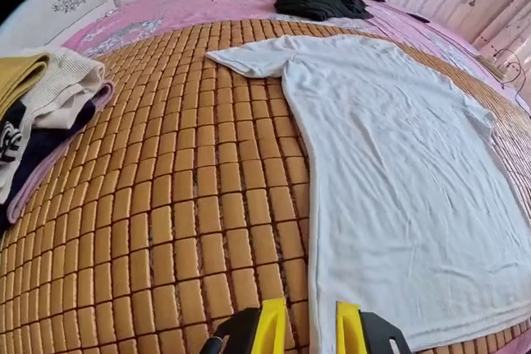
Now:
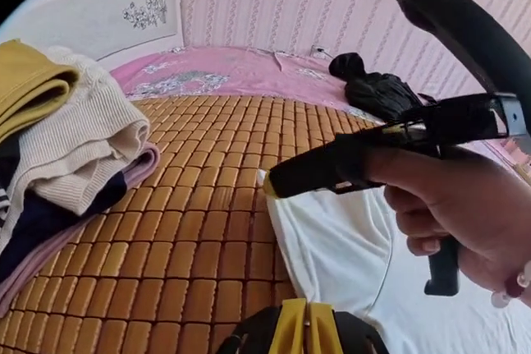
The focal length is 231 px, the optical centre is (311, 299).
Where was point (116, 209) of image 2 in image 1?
[89, 125]
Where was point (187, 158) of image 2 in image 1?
[135, 82]
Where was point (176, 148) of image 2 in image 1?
[126, 79]
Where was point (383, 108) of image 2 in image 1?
[309, 10]
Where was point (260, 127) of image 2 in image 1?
[190, 47]
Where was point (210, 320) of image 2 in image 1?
[155, 156]
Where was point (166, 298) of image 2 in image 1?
[127, 155]
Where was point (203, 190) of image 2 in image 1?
[147, 95]
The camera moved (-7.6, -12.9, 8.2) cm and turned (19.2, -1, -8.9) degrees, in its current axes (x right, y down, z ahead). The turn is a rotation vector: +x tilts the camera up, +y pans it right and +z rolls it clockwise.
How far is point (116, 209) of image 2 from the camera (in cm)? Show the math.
Same point in image 1: (89, 125)
Lens distortion: too large to triangulate
Estimated depth ≈ 18.4 cm
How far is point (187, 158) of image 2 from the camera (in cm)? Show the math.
Same point in image 1: (135, 82)
Lens distortion: too large to triangulate
Estimated depth ≈ 23.9 cm
